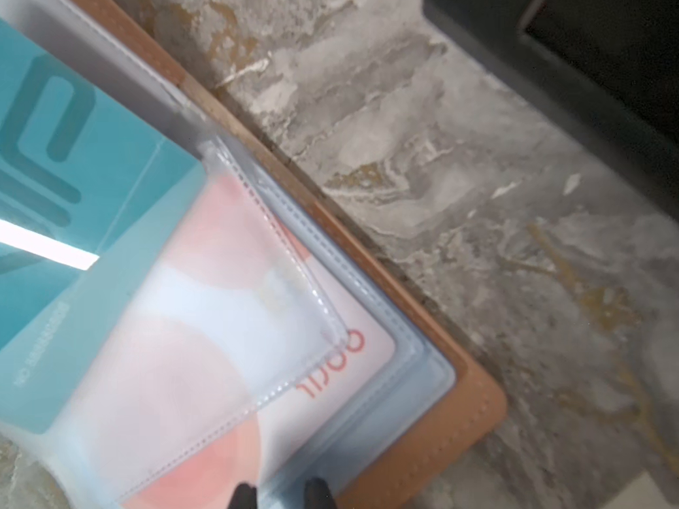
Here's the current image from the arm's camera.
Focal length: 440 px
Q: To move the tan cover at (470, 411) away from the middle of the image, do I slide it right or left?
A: Right
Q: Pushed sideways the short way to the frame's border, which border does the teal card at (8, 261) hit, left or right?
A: Left
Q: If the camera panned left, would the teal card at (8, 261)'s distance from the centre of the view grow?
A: No
